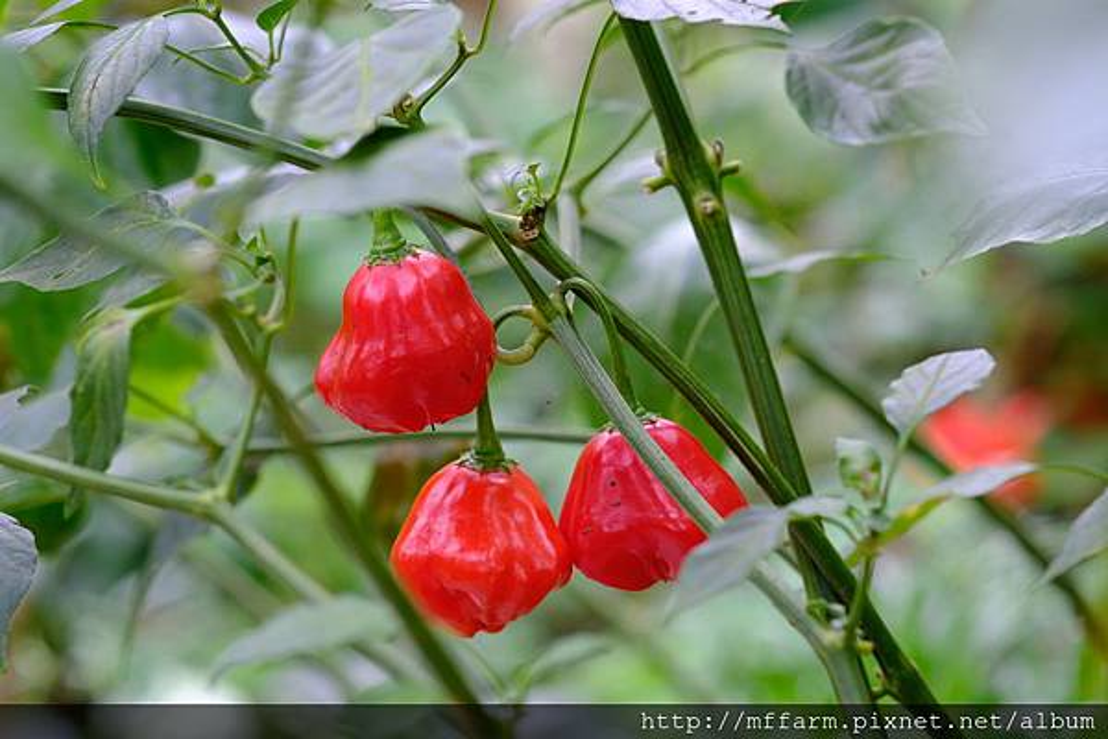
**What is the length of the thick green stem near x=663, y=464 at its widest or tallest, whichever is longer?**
144 millimetres

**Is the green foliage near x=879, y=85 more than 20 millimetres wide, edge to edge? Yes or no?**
Yes

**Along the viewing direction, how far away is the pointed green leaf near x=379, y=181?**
408 millimetres

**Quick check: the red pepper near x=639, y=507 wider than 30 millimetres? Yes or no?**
Yes

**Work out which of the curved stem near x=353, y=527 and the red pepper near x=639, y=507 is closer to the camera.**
The curved stem

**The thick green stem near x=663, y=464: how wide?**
5 millimetres

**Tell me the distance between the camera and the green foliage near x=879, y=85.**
594 millimetres

